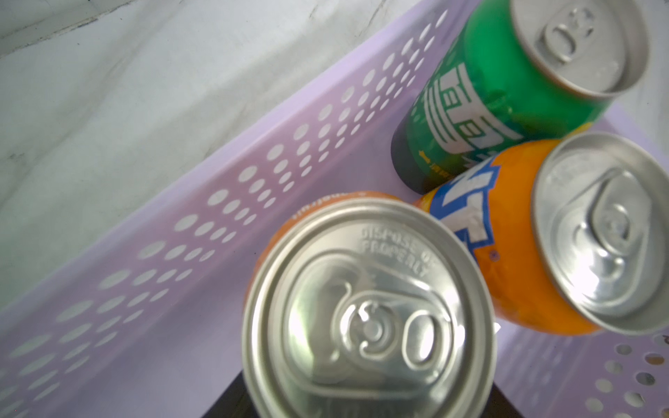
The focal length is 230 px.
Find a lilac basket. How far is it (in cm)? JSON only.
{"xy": [119, 340], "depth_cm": 12.8}
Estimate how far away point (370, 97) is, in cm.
13.3
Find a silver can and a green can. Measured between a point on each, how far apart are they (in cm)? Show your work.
Silver can: at (600, 196), depth ≈ 6.8 cm
Green can: at (540, 61), depth ≈ 7.3 cm
Difference in the image plane ≈ 4.2 cm
Depth difference = 7.3 − 6.8 = 0.5 cm
Distance = √(difference in the image plane² + depth difference²) = √(4.2² + 0.5²) = 4.2 cm
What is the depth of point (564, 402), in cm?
16.7
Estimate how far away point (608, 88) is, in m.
0.08
